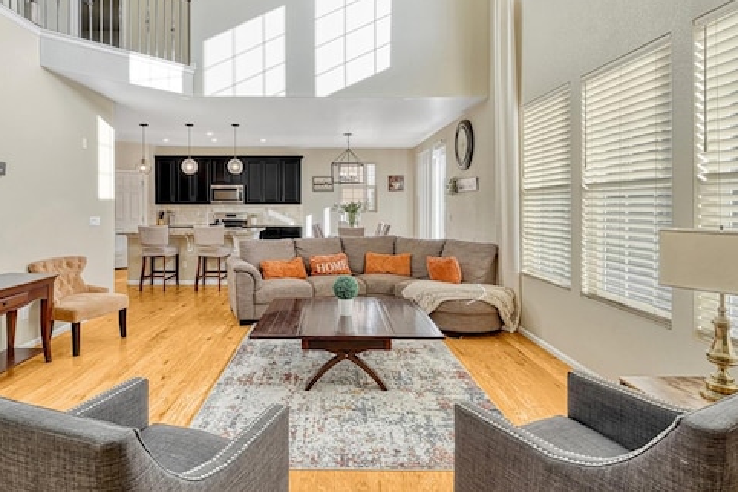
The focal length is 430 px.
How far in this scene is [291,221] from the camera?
9641mm

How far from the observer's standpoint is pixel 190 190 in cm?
921

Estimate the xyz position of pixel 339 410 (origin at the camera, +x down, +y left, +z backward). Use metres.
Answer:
(1.05, 0.20, -2.84)

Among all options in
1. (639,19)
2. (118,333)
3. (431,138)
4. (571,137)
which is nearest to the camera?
(639,19)

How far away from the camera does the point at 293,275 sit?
5.35 m

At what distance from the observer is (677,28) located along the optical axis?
8.47ft

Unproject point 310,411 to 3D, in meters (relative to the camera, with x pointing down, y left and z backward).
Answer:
(1.05, 0.39, -2.81)

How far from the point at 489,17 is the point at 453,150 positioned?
2.04 m

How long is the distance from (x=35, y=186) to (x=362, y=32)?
3.93m

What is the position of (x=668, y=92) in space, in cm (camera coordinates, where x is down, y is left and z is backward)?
(-92, -177, -269)

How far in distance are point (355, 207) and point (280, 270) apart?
3202 millimetres

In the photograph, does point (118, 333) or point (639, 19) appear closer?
point (639, 19)

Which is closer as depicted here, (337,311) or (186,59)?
(337,311)

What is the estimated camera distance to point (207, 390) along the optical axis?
3.08 meters

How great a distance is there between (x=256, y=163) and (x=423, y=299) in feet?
20.2

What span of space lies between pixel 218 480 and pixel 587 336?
3189mm

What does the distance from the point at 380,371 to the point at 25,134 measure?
3.88 m

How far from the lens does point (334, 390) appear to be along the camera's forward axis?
3.14 meters

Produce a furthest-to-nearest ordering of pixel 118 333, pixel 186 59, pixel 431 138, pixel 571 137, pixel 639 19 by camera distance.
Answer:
1. pixel 431 138
2. pixel 186 59
3. pixel 118 333
4. pixel 571 137
5. pixel 639 19

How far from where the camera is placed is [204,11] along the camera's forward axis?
4891mm

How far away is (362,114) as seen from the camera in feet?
20.1

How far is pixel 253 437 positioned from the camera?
1.31 metres
